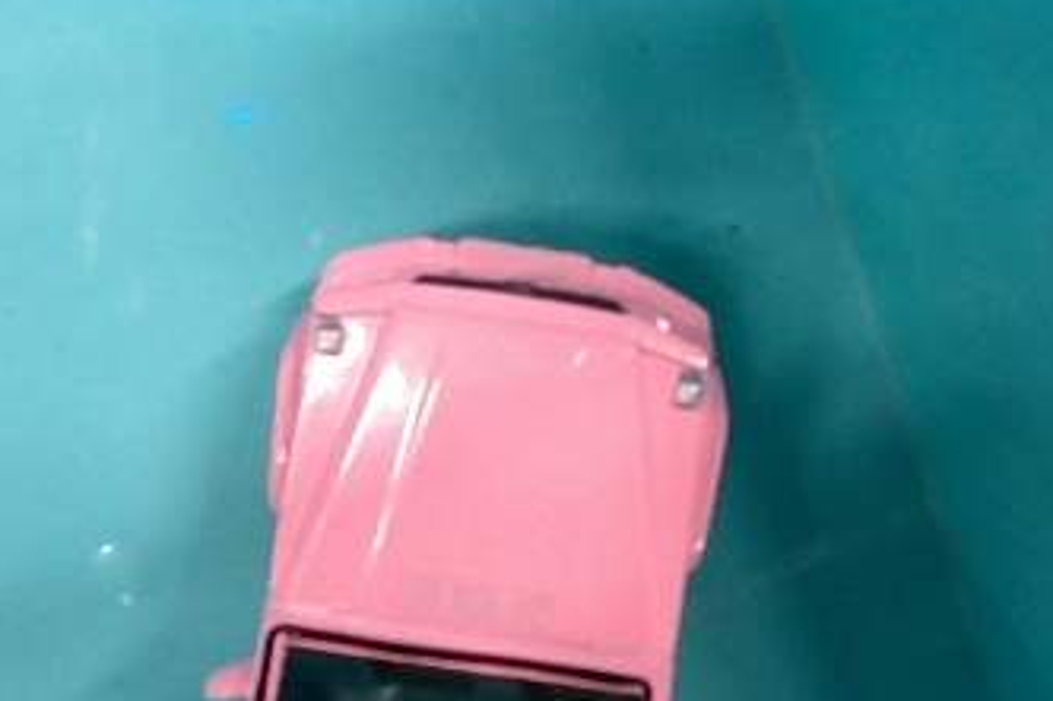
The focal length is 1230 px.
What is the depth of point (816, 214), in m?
0.17
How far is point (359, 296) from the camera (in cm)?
13.6
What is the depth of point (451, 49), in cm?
15.4
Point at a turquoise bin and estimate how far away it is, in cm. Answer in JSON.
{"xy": [1051, 68], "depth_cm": 11.6}
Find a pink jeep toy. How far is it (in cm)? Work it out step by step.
Pixel: (499, 429)
Edges: (271, 490), (702, 548)
Apparent size = √((702 - 271)² + (548 - 490)²) = 435 px
Physical size ≈ 4.9 cm
Depth = focal length × physical size / apparent size = 1230 × 4.9 / 435 = 13.9 cm
